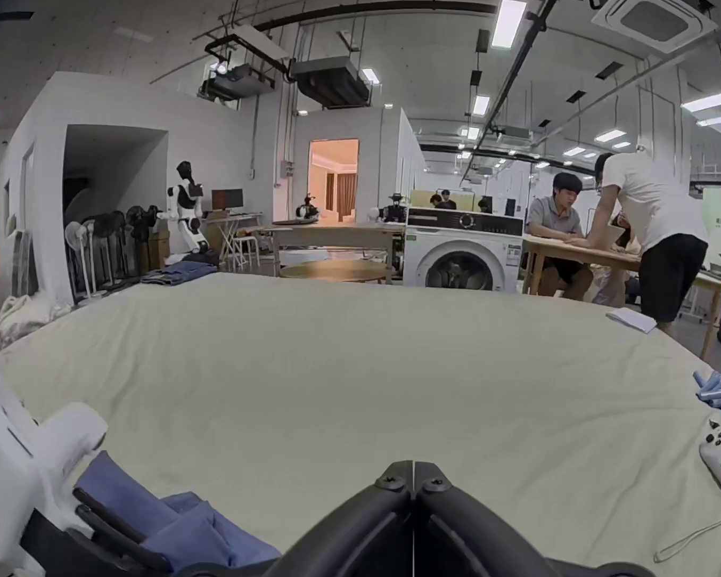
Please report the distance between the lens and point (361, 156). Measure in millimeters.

6152 millimeters

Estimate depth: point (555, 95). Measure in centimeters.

624.9 centimeters

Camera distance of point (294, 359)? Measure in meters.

0.509 meters

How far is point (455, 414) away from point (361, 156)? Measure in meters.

6.517 meters

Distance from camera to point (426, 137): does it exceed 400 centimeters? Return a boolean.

True

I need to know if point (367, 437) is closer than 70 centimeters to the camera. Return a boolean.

True

